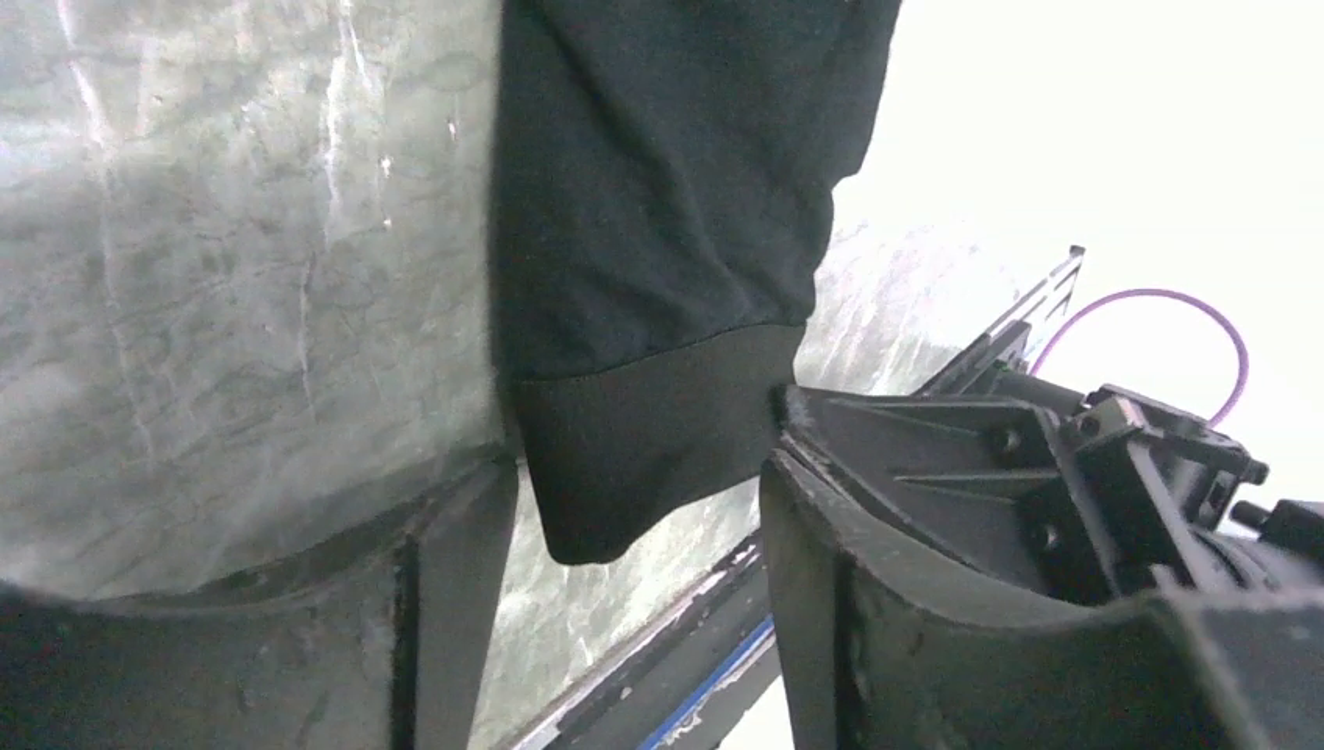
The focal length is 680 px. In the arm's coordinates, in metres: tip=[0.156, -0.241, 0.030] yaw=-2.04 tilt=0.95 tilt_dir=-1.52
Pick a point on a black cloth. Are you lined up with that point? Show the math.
Black cloth: at (687, 108)
Where the gripper would land if lowered vertically: (631, 457)
Offset right in the image ≈ 0.019 m
Offset up in the image ≈ 0.071 m
Image right, in the arm's axes = (cos(yaw), sin(yaw)) = (cos(-2.04), sin(-2.04)) = (-0.452, -0.892)
Image up, in the arm's axes = (-sin(yaw), cos(yaw)) = (0.892, -0.452)
Move = offset right × image right + offset up × image up = 0.019 × (-0.452, -0.892) + 0.071 × (0.892, -0.452) = (0.055, -0.049) m
New position = tip + move = (0.156, -0.241) + (0.055, -0.049) = (0.211, -0.290) m
Distance to move = √(0.055² + (-0.049)²) = 0.074 m
Lined up (within 0.02 m)? 0.074 ≥ 0.02, so no
